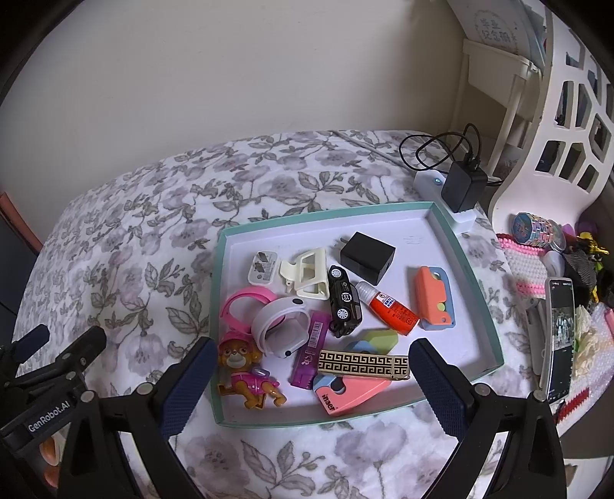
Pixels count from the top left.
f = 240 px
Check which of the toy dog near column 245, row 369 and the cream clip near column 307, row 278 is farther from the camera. It's the cream clip.
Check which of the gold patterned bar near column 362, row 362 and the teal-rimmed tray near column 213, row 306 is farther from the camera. It's the teal-rimmed tray.
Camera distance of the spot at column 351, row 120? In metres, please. It's roughly 0.470 metres from the lens.
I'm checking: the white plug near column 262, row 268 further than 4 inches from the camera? Yes
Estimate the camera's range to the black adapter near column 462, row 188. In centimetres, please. Maybe 24.3 centimetres.
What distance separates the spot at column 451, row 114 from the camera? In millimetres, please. Roughly 424 millimetres from the viewpoint.
